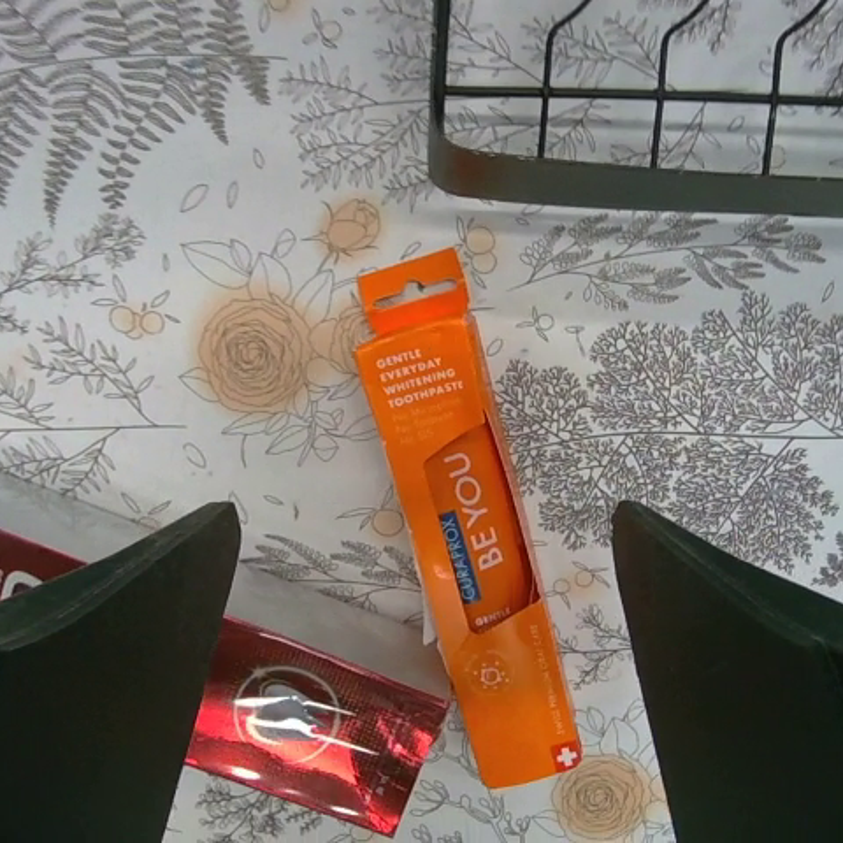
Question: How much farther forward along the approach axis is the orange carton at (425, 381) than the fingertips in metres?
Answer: approximately 0.072 m

